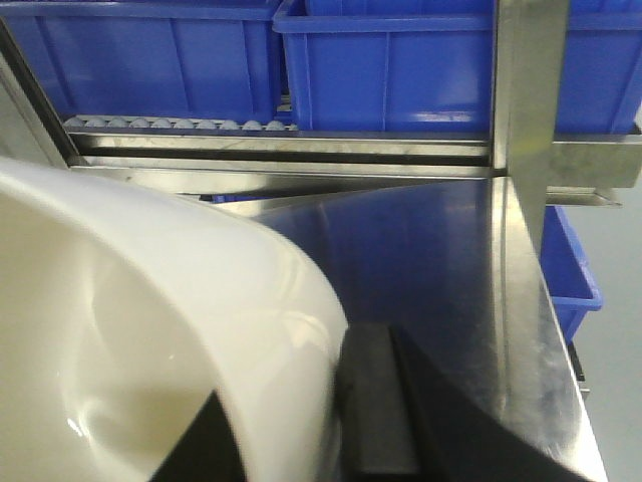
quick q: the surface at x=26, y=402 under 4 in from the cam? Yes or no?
no
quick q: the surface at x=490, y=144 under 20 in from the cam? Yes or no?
no
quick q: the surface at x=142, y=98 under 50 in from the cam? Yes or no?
yes
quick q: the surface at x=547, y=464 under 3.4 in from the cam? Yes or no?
yes
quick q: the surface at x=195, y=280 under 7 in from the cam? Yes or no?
yes
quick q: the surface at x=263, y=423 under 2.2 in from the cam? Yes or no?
no
